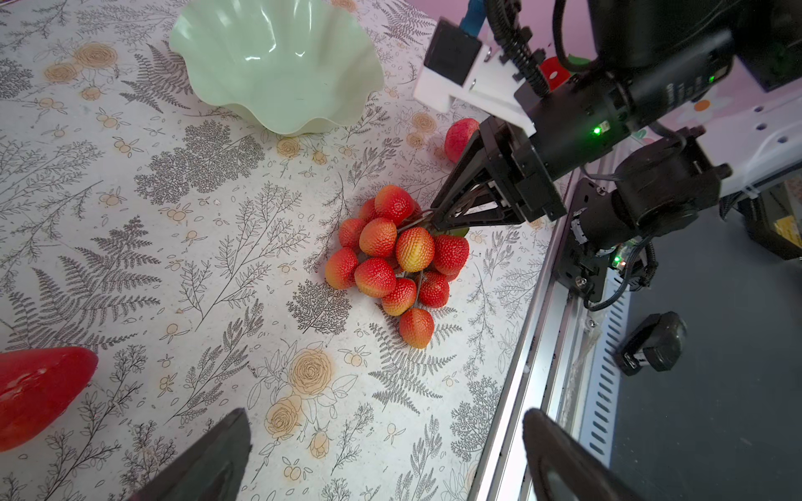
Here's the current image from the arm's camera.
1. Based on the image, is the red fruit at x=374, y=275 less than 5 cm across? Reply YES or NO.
YES
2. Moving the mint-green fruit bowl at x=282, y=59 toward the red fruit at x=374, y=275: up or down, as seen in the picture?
down
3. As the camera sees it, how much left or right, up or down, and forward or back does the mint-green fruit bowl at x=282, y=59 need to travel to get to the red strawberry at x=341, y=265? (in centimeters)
9.5 cm to the right / 25.6 cm down / 9.6 cm back
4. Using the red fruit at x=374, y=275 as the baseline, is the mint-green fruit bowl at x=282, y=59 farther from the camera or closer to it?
farther
